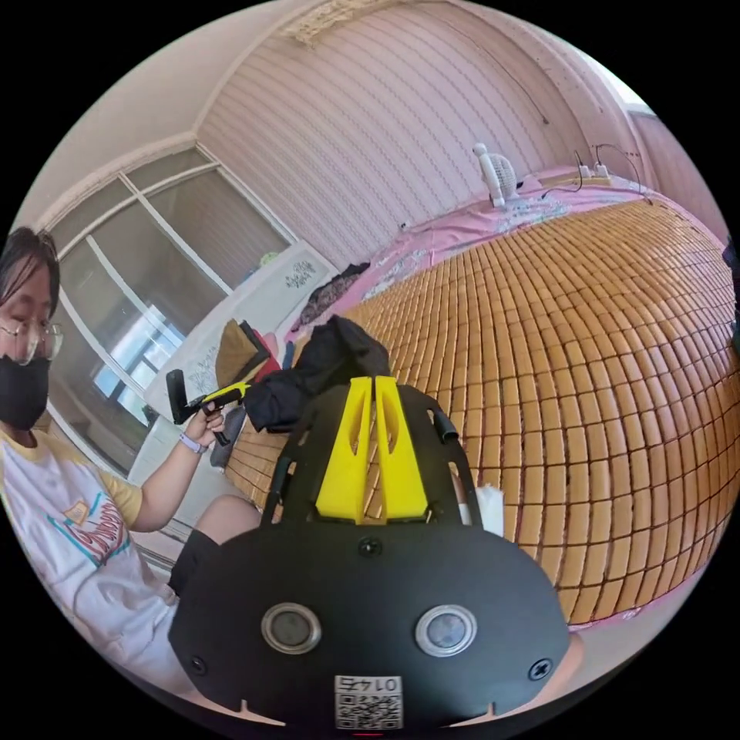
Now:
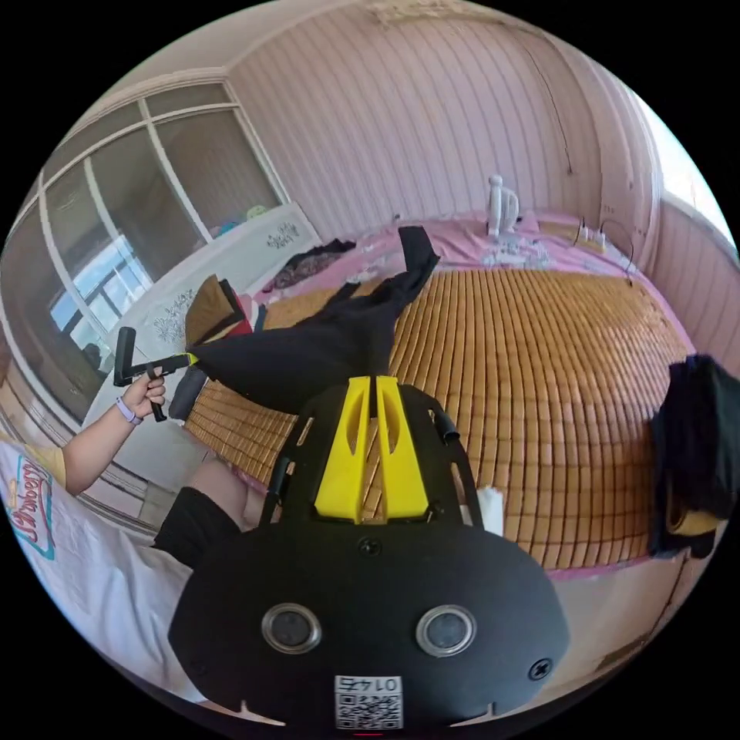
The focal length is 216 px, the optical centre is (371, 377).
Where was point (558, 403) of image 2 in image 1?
[644, 350]
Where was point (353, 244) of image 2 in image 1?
[368, 264]
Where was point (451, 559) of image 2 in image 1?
on the gripper
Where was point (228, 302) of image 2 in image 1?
[250, 342]
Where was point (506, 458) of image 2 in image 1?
[601, 448]
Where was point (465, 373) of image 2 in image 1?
[515, 346]
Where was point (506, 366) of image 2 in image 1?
[564, 323]
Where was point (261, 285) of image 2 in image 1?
[289, 326]
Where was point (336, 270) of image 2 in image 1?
[355, 291]
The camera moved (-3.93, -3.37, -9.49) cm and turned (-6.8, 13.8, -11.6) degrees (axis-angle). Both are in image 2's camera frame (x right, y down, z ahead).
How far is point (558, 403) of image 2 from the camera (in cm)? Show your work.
Match in image 1: (644, 350)
Lens distortion: too large to triangulate
Estimated depth ~ 28.5 cm
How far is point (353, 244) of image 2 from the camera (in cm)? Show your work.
Match in image 1: (368, 264)
Lens distortion: too large to triangulate
Estimated depth ~ 130.3 cm
